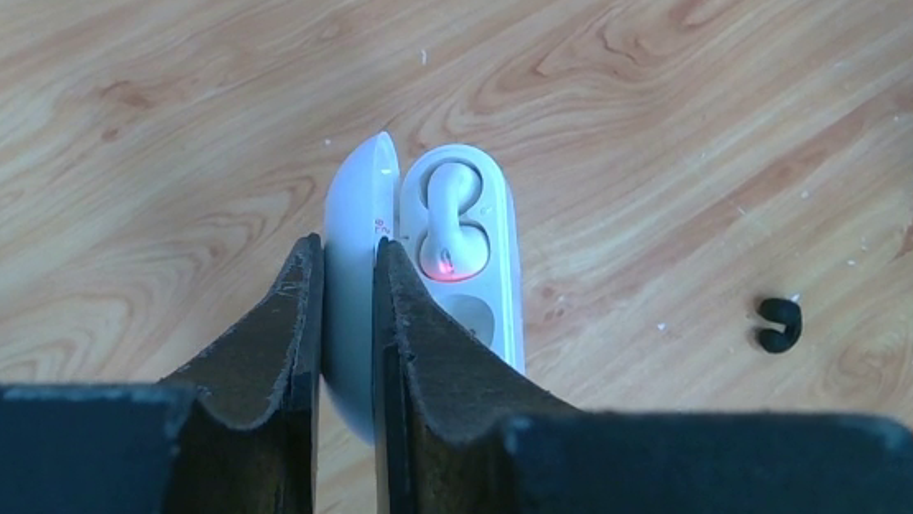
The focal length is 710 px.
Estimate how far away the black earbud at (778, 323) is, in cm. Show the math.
Actual size ≈ 2.6 cm
Endpoints: (778, 299), (778, 353)
Apparent size = 353 − 299 = 54 px
Distance from the camera = focal length × actual size ÷ apparent size = 710 × 2.6 ÷ 54 = 34.2 cm
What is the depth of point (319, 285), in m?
0.12
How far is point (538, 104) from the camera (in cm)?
35.6
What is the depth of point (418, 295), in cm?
11.0
